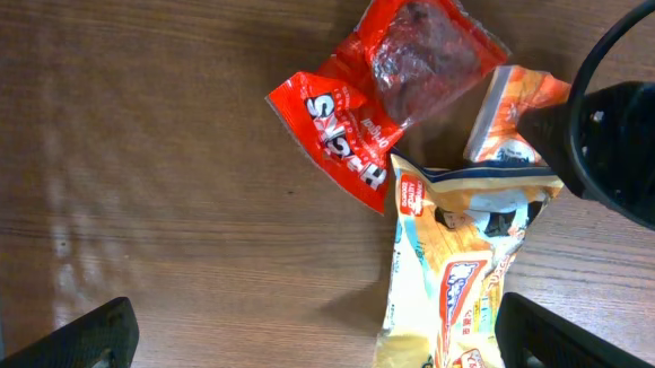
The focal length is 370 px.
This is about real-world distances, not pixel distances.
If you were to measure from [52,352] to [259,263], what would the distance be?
0.793ft

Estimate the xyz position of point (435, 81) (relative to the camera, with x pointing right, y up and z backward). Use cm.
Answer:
(7.3, 6.9, -24.9)

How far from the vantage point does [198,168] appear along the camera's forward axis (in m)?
0.288

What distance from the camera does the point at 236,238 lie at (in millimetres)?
300

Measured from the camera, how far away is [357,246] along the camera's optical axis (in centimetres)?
30.6

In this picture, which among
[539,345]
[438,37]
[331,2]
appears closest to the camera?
[539,345]

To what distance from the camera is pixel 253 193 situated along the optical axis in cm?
29.3

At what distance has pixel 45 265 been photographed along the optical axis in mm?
296

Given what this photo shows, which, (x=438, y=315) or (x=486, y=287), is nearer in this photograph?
(x=438, y=315)

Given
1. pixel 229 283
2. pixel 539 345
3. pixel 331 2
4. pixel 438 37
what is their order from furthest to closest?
1. pixel 229 283
2. pixel 331 2
3. pixel 438 37
4. pixel 539 345

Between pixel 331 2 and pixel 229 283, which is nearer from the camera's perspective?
pixel 331 2

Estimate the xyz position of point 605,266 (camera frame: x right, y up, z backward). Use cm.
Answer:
(24.3, -7.3, -32.2)

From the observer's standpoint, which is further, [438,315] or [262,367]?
[262,367]

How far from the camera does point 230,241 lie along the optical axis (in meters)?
0.300

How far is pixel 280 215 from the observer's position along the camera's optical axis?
0.298 meters

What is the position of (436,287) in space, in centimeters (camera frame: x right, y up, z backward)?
(7.3, -6.9, -24.7)

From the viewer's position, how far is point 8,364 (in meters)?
0.060

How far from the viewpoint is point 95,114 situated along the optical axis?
0.276 m

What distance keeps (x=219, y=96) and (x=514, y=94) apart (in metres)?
0.215

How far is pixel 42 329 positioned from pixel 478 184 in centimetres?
37.6

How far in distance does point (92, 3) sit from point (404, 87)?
0.769 ft

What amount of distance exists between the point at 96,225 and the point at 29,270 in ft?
0.232

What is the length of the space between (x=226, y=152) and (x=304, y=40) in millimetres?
105
